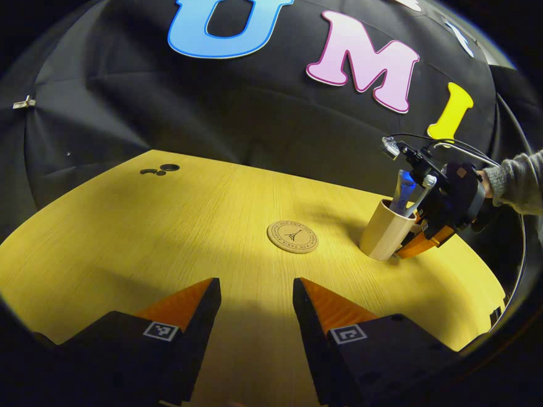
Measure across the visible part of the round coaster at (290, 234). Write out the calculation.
True size ≈ 8.9 cm
Edge pixels: (267, 230), (318, 243)
Size in the image = √((318 - 267)² + (243 - 230)²) = 53 px
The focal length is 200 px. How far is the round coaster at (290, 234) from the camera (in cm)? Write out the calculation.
Distance from the camera = focal length · true size / size in the image = 200 · 8.9 / 53 = 33.6 cm
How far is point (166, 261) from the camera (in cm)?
20.7
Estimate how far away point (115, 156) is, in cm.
50.7
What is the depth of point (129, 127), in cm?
47.9
